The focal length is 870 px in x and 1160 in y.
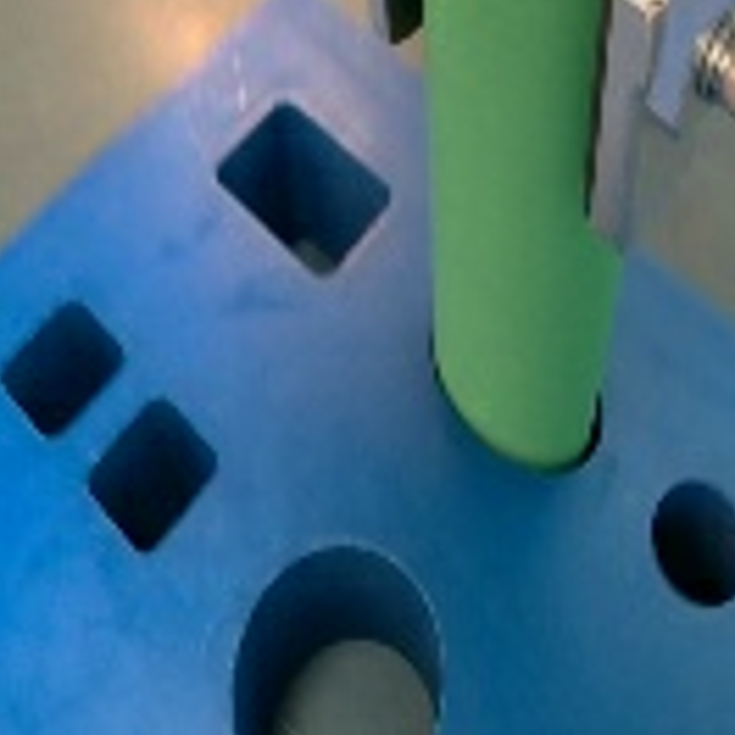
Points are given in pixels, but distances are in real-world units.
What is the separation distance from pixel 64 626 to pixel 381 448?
72 millimetres

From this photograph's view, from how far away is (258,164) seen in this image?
0.254 m

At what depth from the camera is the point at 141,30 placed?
33.1cm

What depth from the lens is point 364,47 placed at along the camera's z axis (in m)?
0.254

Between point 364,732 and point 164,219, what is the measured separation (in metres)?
0.112

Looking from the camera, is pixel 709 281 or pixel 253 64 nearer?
pixel 253 64

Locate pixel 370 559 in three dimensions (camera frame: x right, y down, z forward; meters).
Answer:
(0.001, 0.032, 0.198)

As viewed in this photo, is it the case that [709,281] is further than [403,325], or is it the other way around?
[709,281]

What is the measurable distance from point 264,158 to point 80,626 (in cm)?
11.0

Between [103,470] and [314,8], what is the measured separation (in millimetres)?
120

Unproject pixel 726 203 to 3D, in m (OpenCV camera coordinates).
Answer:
(0.125, -0.043, 0.288)

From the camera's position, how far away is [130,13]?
33.5 cm

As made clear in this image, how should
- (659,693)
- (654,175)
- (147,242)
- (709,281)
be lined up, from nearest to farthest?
1. (654,175)
2. (659,693)
3. (147,242)
4. (709,281)

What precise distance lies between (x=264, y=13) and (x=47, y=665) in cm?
14.8

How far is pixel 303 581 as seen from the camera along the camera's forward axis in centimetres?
20.3

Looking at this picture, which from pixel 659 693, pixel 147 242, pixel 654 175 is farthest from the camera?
pixel 147 242

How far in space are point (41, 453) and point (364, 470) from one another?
0.073 metres

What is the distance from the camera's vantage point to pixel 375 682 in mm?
234

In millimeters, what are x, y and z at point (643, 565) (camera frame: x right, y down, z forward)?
(61, 33, 190)

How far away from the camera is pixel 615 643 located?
0.603ft

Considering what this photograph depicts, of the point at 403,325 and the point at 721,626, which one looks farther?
the point at 403,325

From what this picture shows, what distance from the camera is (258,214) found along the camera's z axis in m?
0.266

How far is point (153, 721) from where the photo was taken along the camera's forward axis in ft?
0.604
